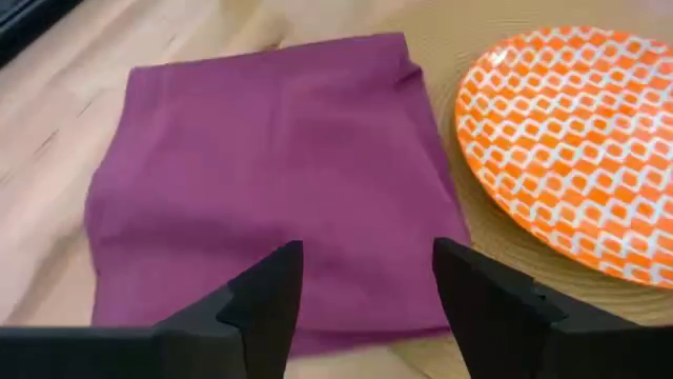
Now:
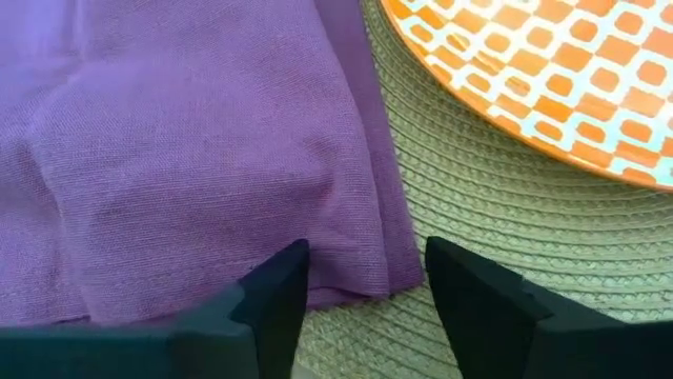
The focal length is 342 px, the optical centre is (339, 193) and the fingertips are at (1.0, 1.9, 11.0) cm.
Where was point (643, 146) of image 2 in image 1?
[616, 254]
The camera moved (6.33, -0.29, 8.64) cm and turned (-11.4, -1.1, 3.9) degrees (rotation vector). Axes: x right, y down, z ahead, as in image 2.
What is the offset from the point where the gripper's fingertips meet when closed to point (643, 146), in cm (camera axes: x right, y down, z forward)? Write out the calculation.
Match in image 1: (616, 254)
Lens distortion: small, but the point shifts too little to triangulate reliably
Depth by eye ≈ 11.2 cm
Right of the camera = (x − centre x) × depth / focal length = (643 − 339) × 11.2 / 342 = 10.0 cm
Down from the camera = (y − centre y) × depth / focal length = (146 − 193) × 11.2 / 342 = -1.5 cm
Offset = (right, down, depth) − fingertips = (10.0, -1.5, 11.2) − (1.0, 1.9, 11.0) = (9.0, -3.4, 0.2) cm
Is that point where the fingertips would close? no
